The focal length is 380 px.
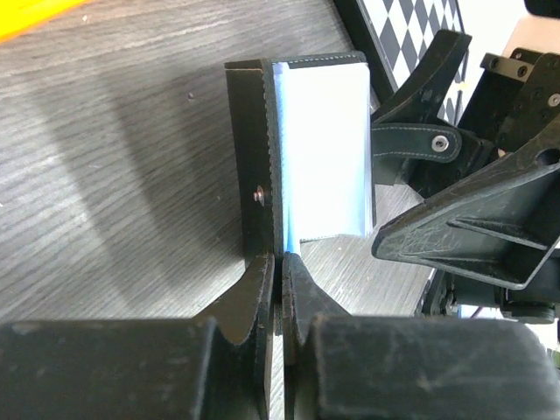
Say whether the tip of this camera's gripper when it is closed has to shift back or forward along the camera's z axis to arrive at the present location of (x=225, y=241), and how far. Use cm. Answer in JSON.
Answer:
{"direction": "forward", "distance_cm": 5.2}

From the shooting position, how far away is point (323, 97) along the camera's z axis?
0.486 ft

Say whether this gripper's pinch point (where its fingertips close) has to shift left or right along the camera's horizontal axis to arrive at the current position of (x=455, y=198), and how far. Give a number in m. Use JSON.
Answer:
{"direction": "right", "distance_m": 0.077}

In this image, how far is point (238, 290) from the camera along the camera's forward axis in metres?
0.099

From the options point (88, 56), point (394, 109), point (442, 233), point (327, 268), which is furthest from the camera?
point (327, 268)

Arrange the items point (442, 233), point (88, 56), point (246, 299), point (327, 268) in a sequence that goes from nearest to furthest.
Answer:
point (246, 299), point (88, 56), point (442, 233), point (327, 268)

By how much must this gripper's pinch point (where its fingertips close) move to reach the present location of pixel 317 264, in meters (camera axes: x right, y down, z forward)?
(0.029, 0.020, 0.122)

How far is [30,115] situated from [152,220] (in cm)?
6.1

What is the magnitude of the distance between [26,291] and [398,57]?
0.344 metres

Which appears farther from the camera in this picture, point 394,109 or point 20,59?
point 394,109

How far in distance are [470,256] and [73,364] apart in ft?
0.607

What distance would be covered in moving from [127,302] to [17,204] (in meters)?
0.056

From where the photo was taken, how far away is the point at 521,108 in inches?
7.50

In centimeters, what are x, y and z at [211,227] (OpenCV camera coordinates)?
(-3.5, 0.9, 19.4)

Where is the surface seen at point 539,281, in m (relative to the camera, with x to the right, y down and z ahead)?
(0.299, 0.082, 0.430)

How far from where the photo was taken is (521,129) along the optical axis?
189 mm

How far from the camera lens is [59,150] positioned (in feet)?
0.450

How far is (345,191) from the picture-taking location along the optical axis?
0.157 meters

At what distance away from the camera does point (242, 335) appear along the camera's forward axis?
2.73 inches

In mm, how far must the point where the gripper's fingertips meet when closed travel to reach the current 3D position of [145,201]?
63

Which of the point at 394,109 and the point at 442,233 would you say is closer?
the point at 442,233

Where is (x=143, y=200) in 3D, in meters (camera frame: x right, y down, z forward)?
(-0.059, -0.004, 0.164)

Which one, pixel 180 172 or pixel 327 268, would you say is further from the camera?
pixel 327 268

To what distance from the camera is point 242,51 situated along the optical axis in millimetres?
216

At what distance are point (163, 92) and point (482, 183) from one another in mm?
146

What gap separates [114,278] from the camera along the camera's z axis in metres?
0.152
